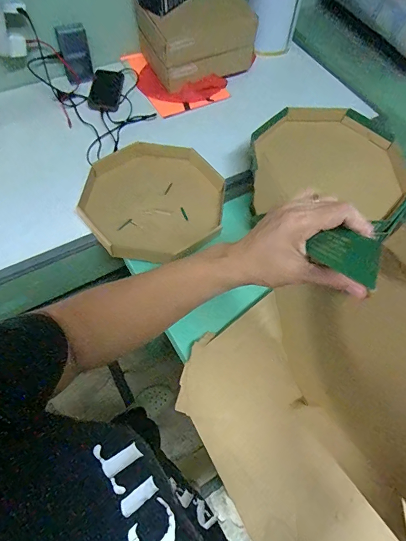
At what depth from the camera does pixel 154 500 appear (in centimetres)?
23.7

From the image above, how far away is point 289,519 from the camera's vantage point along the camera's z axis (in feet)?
1.658

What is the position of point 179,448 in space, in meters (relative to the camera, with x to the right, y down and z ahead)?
(-0.078, 0.605, 1.189)

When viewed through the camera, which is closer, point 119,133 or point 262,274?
point 262,274

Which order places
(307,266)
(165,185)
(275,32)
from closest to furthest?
(307,266) < (165,185) < (275,32)

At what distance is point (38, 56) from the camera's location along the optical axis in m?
0.886

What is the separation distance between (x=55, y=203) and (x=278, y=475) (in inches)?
30.00

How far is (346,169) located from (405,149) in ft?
1.651

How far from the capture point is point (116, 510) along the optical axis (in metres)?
0.213

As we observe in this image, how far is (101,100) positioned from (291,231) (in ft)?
2.698

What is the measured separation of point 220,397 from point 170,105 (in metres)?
0.754

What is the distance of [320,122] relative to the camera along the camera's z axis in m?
0.784

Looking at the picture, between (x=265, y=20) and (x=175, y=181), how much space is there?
21.77 inches

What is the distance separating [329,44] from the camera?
3.978 feet

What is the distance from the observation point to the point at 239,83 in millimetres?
1007

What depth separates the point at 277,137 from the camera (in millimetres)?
765

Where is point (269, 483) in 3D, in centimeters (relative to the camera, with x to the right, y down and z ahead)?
(10.1, 32.4, 53.2)

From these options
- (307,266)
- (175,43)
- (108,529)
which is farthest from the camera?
(175,43)

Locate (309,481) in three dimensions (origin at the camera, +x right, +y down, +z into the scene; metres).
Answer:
(0.158, 0.314, 0.520)

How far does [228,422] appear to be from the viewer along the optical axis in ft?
1.871

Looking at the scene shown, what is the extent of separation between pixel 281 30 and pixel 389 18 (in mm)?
326

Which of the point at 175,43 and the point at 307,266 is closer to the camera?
the point at 307,266

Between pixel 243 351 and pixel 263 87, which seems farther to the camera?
pixel 263 87
